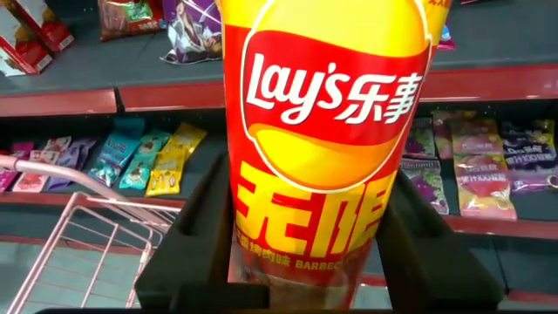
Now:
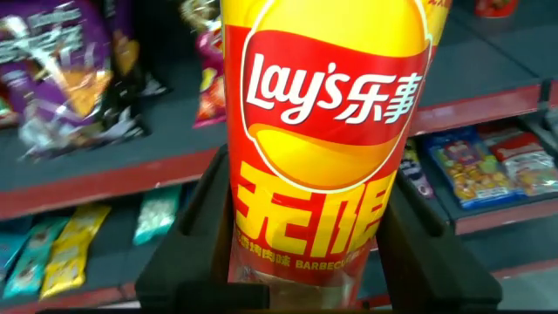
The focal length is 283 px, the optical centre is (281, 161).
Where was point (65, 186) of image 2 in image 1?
[197, 89]
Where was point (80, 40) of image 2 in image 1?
out of view
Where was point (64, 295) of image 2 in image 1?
[162, 198]
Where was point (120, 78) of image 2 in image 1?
out of view
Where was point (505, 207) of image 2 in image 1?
out of view
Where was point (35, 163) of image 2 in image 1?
[172, 64]
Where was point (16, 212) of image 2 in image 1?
[152, 107]
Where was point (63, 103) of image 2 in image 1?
[209, 5]
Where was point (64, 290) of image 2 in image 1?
[162, 193]
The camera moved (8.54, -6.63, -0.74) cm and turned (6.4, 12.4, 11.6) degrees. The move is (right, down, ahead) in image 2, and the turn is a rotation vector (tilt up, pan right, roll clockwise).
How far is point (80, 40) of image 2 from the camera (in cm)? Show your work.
Match in image 1: out of view, so can't triangulate
Depth by eye ≈ 41.2 cm
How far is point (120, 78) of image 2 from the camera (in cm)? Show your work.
Match in image 1: out of view, so can't triangulate
Depth by eye ≈ 44.9 cm
